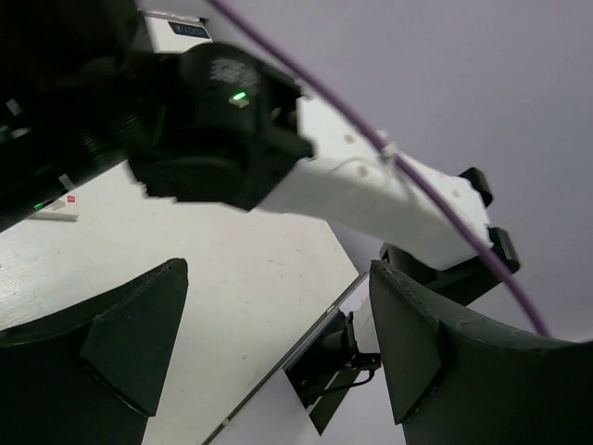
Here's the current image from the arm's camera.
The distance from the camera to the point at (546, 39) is 580 mm.
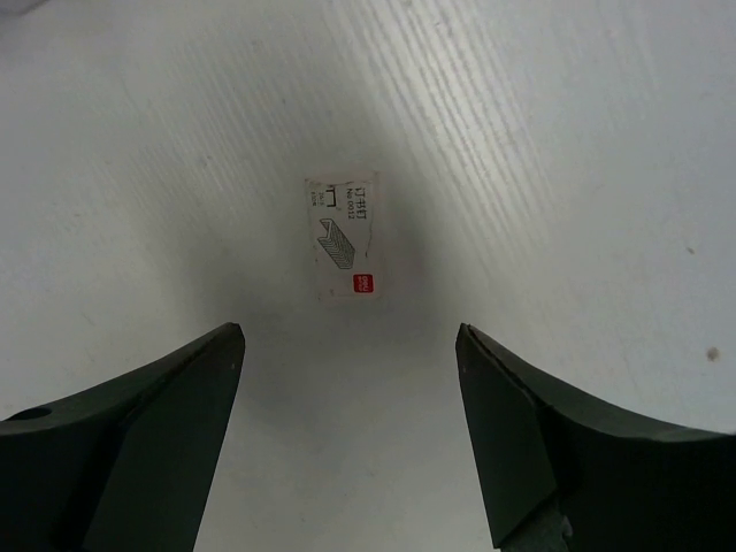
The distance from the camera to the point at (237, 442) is 245 mm.
